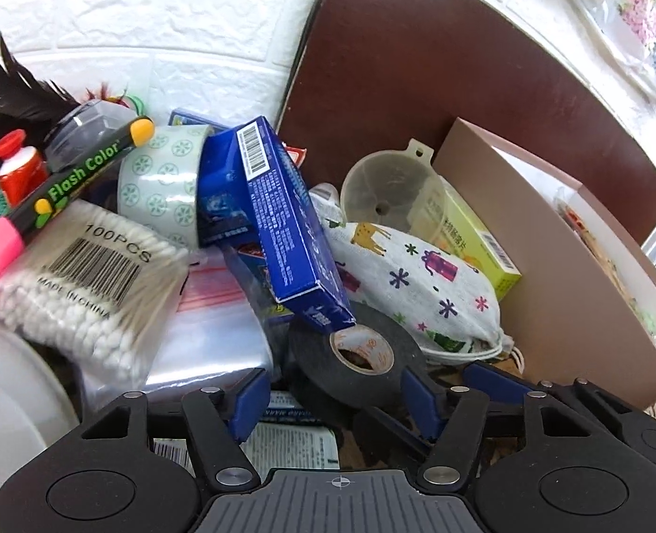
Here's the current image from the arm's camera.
(1) Estimate, in the real 3D scene, the distance from the spot at x=571, y=128 to the marker near x=83, y=172. Measure in inches. Leave out the unit.
Solution: 19.4
(2) How far off is the marker near x=83, y=172 from whoever took this picture in inches? Leave out the unit.
Solution: 5.0
(3) Estimate the distance between the camera and the spot at x=338, y=137. Measure in inches. Leave out the unit.
Solution: 12.1
(4) Is distance camera to the spot at x=56, y=148 smaller than 11 inches? Return a boolean.
Solution: true
(5) What's the camera depth reading for the cotton-swab bag near x=88, y=295 in inches? Leave out the unit.
Solution: 4.3
(6) How far does the spot at x=617, y=333 lie from the point of view of this shot in inches? Leave out the unit.
Solution: 6.1
